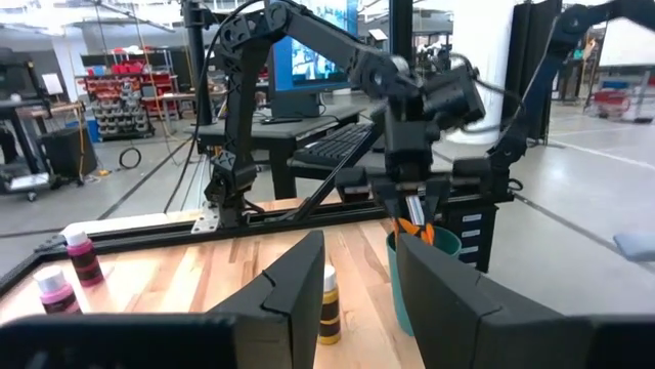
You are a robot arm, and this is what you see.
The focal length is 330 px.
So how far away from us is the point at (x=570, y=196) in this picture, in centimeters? It's roughly 274.5 cm from the lens.
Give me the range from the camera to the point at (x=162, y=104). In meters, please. Roughly 5.172 m.
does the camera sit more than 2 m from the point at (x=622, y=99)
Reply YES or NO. YES
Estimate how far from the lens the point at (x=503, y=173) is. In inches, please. It's about 28.8 in away.
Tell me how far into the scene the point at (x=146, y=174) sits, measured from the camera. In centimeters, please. Somewhere near 390.5 cm.
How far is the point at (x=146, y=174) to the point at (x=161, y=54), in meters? About 1.969 m, straight-line.
